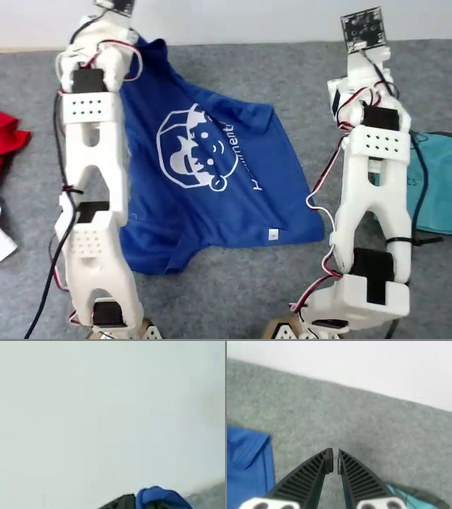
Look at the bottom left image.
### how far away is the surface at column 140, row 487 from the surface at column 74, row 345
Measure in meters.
0.154 meters

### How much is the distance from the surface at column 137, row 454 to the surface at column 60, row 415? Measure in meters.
0.075 meters

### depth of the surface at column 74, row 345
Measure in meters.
0.255 meters

